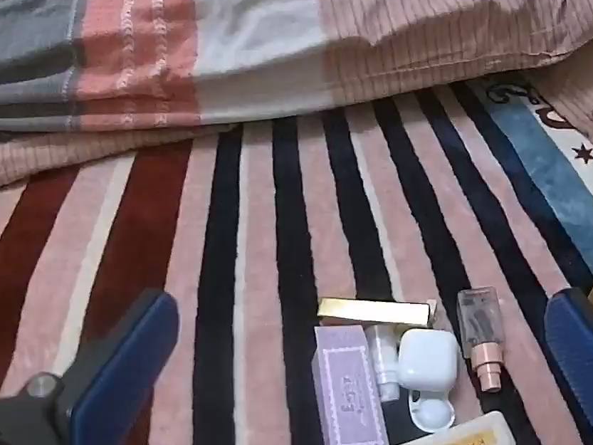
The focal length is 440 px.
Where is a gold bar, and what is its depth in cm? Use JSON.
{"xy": [374, 310], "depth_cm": 32.8}
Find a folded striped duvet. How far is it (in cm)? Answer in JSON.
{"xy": [235, 3], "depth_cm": 50.7}
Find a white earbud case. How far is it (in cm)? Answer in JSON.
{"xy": [427, 359], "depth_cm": 29.0}
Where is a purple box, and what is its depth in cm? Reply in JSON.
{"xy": [349, 394], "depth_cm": 26.8}
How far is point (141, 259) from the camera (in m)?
0.375
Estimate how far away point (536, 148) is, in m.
0.548
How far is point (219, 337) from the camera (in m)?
0.322
